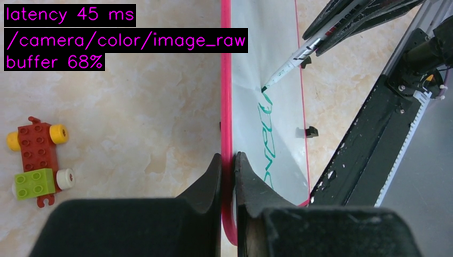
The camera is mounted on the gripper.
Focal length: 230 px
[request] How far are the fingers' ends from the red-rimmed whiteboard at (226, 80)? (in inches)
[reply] 2.0
